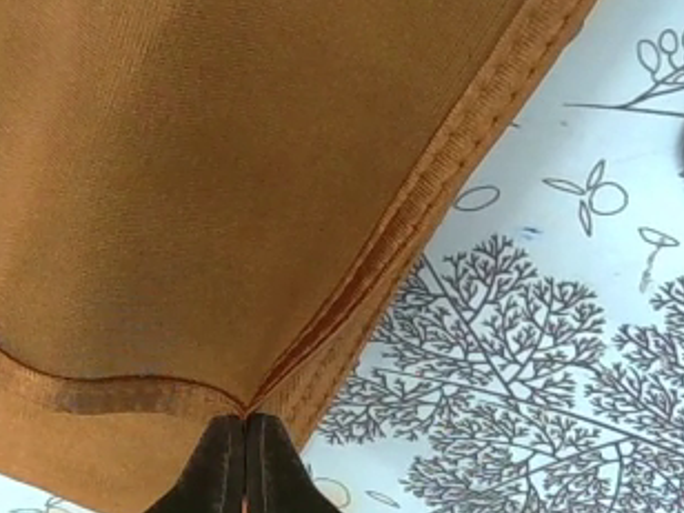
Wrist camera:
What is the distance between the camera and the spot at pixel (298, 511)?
roughly 9.8 centimetres
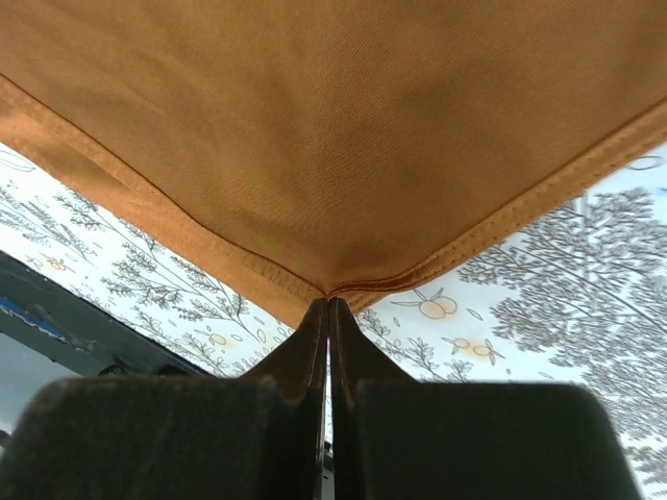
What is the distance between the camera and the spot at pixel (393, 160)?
roughly 12.0 centimetres
